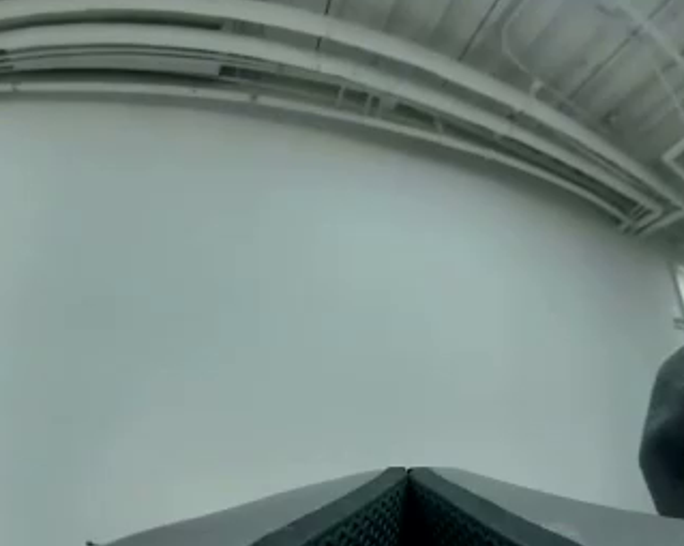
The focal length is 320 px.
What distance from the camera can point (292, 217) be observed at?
134.2cm

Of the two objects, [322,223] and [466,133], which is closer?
[322,223]

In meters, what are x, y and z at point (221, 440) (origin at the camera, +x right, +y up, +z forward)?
(-0.387, -0.507, 0.914)

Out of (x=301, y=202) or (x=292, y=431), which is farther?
(x=301, y=202)

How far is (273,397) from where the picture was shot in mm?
1008

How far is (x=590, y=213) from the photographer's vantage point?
1.953 m

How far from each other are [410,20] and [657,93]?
1551mm

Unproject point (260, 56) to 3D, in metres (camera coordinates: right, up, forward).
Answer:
(-0.369, 0.929, 1.283)

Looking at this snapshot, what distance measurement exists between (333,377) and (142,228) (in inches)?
36.10

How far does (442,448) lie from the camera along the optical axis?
102.9cm

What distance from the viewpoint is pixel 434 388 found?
3.707 feet

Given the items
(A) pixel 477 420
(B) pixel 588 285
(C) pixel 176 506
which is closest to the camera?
(C) pixel 176 506

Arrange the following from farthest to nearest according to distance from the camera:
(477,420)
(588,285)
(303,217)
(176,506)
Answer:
(588,285)
(303,217)
(477,420)
(176,506)

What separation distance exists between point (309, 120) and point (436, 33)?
0.783 metres

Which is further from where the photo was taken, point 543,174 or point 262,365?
point 543,174

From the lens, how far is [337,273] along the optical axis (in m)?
1.267

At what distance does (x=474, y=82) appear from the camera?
4.203 feet

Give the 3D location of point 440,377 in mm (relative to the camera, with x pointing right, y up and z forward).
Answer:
(375, -405, 1157)

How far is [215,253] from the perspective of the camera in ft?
3.930

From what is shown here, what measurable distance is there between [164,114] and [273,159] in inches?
24.26

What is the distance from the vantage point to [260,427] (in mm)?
956

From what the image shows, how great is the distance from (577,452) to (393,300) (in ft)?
3.750

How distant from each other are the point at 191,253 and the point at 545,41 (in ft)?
6.373
